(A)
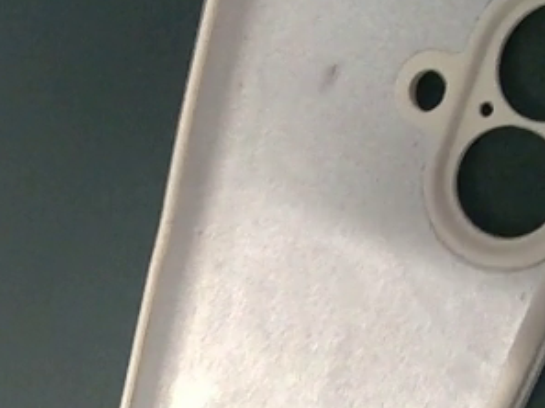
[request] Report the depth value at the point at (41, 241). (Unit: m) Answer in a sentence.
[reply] The camera depth at the point at (41, 241) is 0.195 meters.
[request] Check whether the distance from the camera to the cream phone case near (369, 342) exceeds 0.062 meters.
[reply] yes
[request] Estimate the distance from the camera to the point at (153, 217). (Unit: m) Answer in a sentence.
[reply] Seen from the camera, the point at (153, 217) lies at a depth of 0.163 meters.
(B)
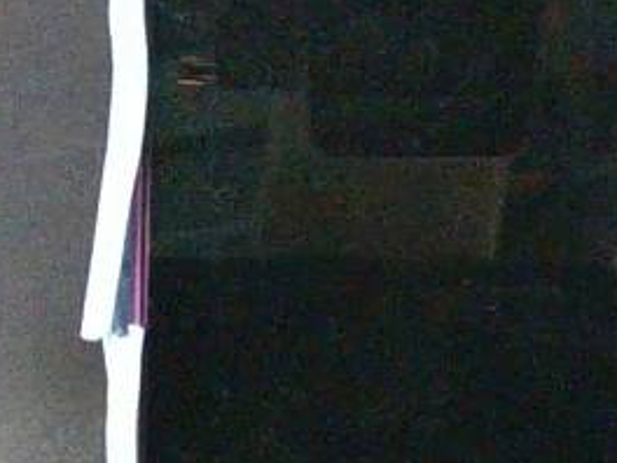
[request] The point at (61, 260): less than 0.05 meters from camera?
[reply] no
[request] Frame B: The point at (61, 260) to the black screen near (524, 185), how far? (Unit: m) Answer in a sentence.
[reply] The distance of the point at (61, 260) from the black screen near (524, 185) is about 0.049 meters.
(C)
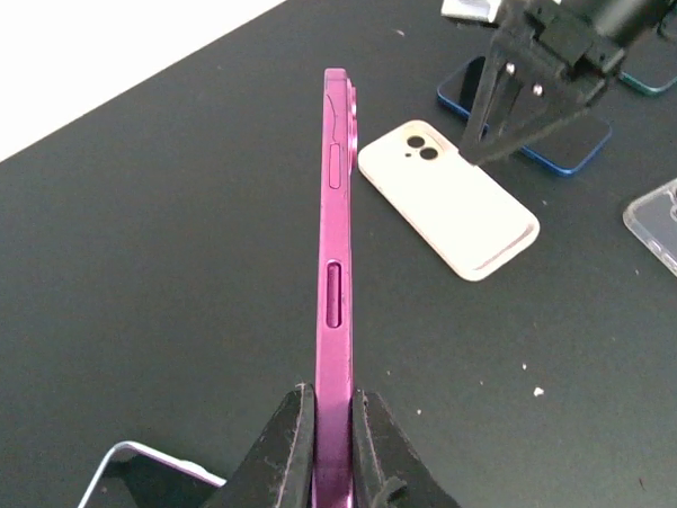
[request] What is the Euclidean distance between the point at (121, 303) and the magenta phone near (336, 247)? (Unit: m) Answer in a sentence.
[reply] distance from the point at (121, 303) to the magenta phone near (336, 247) is roughly 0.300 meters
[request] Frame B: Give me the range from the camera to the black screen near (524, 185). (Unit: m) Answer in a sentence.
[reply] Seen from the camera, the black screen near (524, 185) lies at a depth of 0.089 meters.
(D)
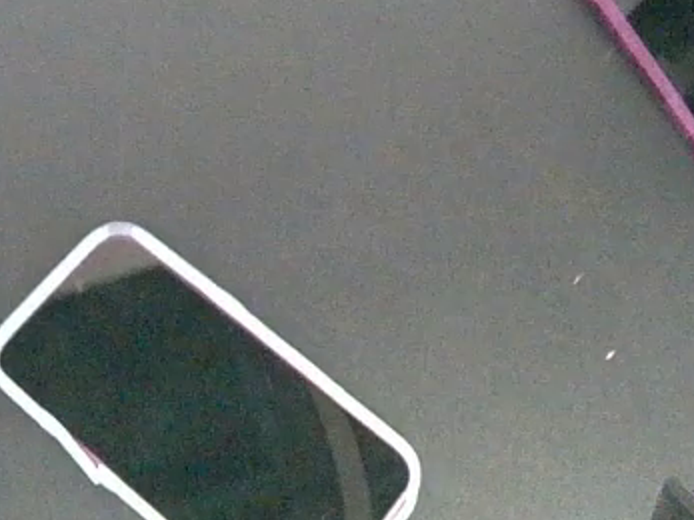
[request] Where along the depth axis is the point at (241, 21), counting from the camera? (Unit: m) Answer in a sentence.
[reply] The distance from the camera to the point at (241, 21) is 0.353 meters.
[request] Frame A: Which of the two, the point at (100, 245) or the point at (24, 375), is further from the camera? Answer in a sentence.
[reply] Between the point at (100, 245) and the point at (24, 375), the greater distance from the camera belongs to the point at (24, 375).
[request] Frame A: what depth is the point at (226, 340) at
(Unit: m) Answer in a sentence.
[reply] Along the camera's viewing axis, the point at (226, 340) is 0.145 meters out.
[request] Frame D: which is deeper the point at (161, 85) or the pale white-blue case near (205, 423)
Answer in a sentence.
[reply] Of the point at (161, 85) and the pale white-blue case near (205, 423), the one with the larger depth is the point at (161, 85).
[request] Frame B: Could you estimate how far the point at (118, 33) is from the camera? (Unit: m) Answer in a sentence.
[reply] The point at (118, 33) appears at a camera distance of 0.091 meters.
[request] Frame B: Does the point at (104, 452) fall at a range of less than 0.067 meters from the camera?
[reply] no
